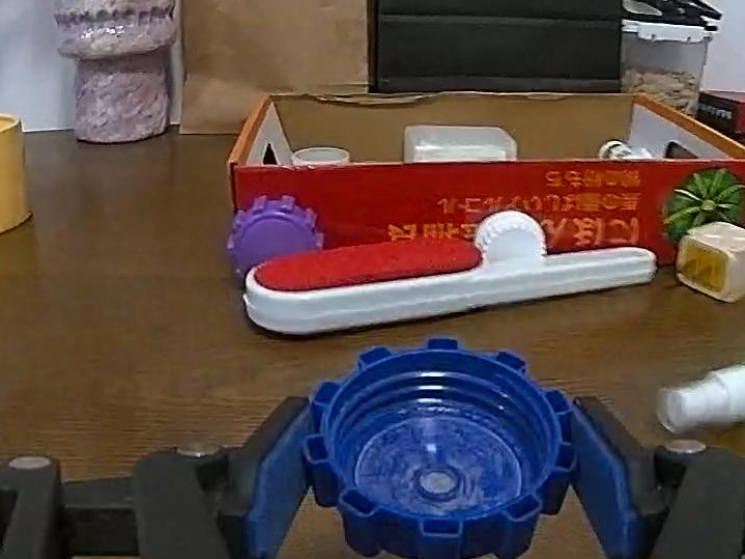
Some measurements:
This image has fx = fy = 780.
To place the white cap at (727, 395) at the blue cap at (439, 451), the robot would have to move it horizontally to the left in the image.
If the blue cap at (439, 451) were picked up and set down at the red box at (583, 199), it would have traveled across the image to the right.
Compared with the blue cap at (439, 451), the red box at (583, 199) is, in distance from the camera, farther.
the depth move for the white cap at (727, 395) to reach the red box at (583, 199), relative to the camera, is farther
Toward the white cap at (727, 395), the red box at (583, 199) must move in the image in this vertical direction: down.
